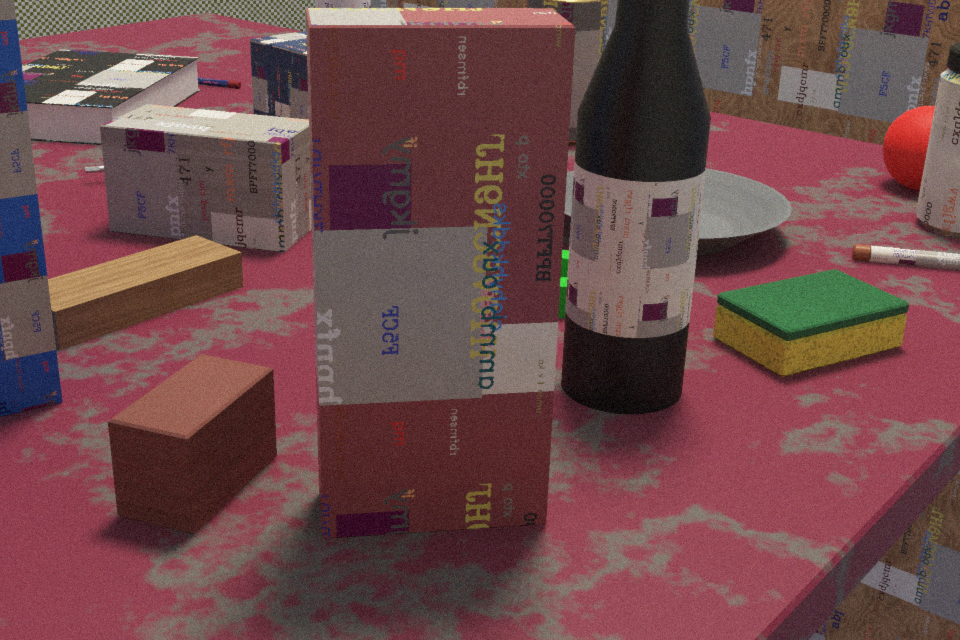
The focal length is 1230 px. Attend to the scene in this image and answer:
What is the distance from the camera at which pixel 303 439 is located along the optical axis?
21.75 inches

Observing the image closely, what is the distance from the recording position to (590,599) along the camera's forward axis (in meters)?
0.45

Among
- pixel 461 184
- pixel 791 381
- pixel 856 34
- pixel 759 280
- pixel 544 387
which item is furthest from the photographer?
pixel 856 34

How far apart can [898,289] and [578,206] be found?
0.28m

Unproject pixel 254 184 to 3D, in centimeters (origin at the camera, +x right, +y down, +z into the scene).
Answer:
(-13.9, -8.3, 75.6)

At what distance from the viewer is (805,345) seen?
24.51 inches

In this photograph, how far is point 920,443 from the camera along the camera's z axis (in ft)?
1.86

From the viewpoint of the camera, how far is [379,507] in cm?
47.8

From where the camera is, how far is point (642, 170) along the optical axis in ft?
1.76

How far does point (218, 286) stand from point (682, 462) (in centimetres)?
29.8

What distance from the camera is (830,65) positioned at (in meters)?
1.26

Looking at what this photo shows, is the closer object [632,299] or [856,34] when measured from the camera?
[632,299]

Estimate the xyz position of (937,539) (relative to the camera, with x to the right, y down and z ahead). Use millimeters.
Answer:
(502, 241, 1347)

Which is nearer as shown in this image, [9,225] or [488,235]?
[488,235]

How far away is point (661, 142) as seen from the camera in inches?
20.90

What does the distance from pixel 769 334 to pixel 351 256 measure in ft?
0.90

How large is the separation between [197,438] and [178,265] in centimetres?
23.6

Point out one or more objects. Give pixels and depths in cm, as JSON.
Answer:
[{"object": "block", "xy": [193, 442], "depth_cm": 46.7}, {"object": "sponge", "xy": [809, 321], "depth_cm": 62.5}]
